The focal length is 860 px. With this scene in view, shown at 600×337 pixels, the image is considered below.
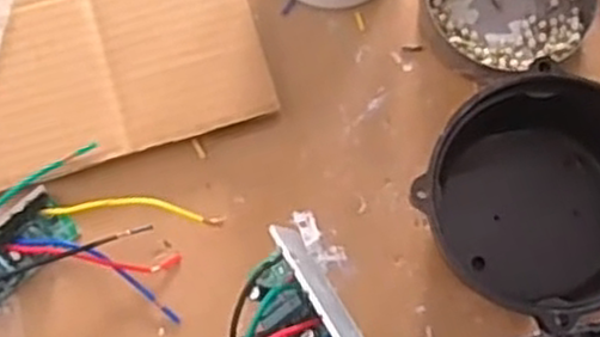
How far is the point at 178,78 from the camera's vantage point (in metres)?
0.520

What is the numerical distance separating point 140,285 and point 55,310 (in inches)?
2.02

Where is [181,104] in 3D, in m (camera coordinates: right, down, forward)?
(-0.071, -0.038, 0.518)

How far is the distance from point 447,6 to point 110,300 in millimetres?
277

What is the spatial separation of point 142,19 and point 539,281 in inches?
11.15

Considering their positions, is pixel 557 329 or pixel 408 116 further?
pixel 408 116

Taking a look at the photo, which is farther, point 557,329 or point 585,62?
point 585,62

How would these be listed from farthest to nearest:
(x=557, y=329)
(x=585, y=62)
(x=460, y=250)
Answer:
(x=585, y=62)
(x=460, y=250)
(x=557, y=329)

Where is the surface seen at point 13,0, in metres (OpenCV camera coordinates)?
(-0.175, -0.102, 0.529)

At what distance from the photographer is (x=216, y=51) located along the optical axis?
20.63 inches

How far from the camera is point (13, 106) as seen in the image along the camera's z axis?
515 mm

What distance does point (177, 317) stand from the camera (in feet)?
1.625

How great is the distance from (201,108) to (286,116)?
52 millimetres

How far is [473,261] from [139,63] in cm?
23.1

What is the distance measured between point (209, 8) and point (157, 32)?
0.036m

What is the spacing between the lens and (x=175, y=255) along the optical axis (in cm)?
50.6

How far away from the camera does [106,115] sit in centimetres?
51.2

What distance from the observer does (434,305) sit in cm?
50.1

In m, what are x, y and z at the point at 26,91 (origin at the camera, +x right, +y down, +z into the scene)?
(-0.163, -0.046, 0.516)

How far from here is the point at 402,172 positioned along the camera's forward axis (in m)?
0.523

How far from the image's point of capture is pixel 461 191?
504 millimetres

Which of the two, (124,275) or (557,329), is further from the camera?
(124,275)

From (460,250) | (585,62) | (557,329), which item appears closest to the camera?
(557,329)
